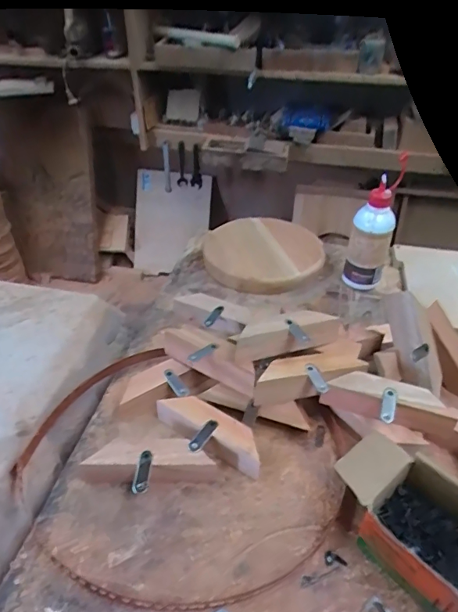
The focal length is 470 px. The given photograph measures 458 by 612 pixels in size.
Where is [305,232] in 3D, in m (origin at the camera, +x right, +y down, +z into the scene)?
(0.169, -0.162, 1.052)

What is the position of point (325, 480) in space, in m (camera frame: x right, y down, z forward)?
(0.121, 0.218, 0.594)

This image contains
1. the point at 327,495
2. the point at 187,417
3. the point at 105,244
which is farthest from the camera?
the point at 105,244

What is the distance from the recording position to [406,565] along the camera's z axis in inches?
18.69

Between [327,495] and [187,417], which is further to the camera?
[187,417]

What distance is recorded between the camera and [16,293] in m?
0.829

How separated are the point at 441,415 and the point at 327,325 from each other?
0.181 metres

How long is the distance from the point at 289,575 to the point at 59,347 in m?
0.470

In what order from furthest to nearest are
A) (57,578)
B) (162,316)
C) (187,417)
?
1. (162,316)
2. (187,417)
3. (57,578)

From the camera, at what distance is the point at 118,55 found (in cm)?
165.6

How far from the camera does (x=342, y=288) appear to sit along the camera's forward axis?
89.3 cm

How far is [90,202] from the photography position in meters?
2.058

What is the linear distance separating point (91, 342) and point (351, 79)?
127.5 centimetres

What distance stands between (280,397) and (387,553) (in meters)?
0.211

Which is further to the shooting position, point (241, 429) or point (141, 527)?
point (241, 429)

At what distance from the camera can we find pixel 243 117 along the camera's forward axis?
5.692 feet

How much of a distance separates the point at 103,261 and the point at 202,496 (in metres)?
1.725

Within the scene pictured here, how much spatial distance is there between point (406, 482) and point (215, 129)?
1535 millimetres

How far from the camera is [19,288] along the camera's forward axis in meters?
0.841

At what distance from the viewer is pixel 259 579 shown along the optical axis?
1.645 ft

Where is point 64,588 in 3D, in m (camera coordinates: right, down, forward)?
(-0.171, 0.293, 0.494)

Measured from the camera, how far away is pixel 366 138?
1.730m

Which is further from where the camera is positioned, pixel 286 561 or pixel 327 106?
pixel 327 106
